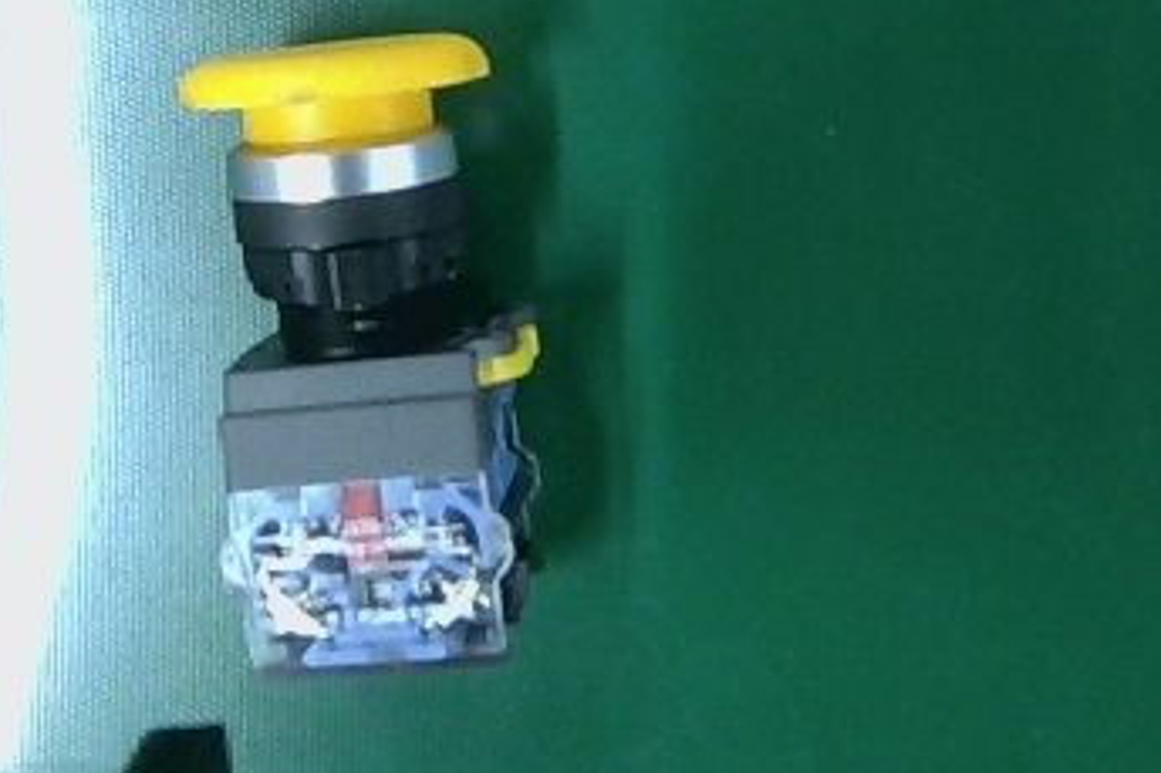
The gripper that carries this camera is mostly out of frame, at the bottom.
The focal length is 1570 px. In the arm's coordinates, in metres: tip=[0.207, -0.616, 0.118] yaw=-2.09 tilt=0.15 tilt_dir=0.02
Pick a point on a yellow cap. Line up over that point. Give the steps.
Yellow cap: at (312, 96)
Going straight down, the gripper lands at: (705, 611)
Gap right in the image ≈ -0.047 m
Gap up in the image ≈ 0.071 m
Image right, in the arm's axes = (cos(yaw), sin(yaw)) = (cos(-2.09), sin(-2.09)) = (-0.496, -0.868)
Image up, in the arm's axes = (-sin(yaw), cos(yaw)) = (0.868, -0.496)
Move = gap right × image right + gap up × image up = -0.047 × (-0.496, -0.868) + 0.071 × (0.868, -0.496) = (0.085, 0.006) m
Target = tip + move = (0.207, -0.616) + (0.085, 0.006) = (0.292, -0.610) m
Length of the move = √(0.085² + 0.006²) = 0.085 m
Lined up to begin with (within 0.02 m)? 0.085 ≥ 0.02, so no
